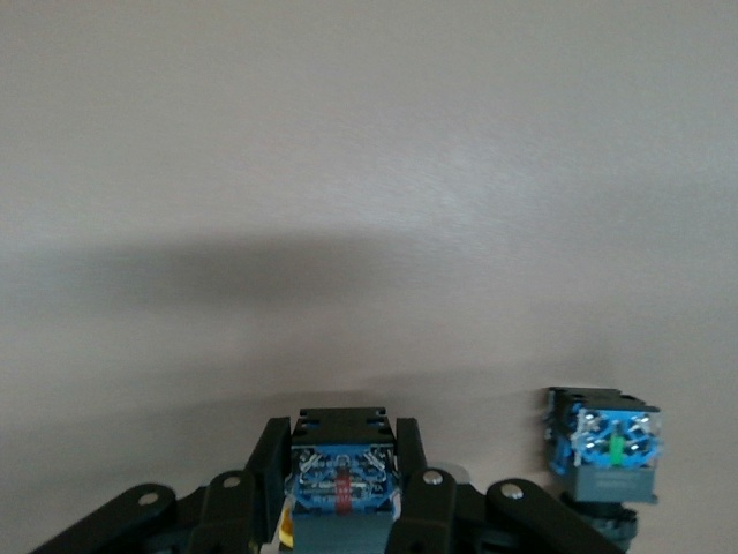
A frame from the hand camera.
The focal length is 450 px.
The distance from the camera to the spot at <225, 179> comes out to 179mm.
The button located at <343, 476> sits 144mm from the camera.
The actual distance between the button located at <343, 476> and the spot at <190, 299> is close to 94mm.
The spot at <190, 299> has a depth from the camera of 183mm.
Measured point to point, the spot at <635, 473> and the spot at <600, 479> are 14mm apart.
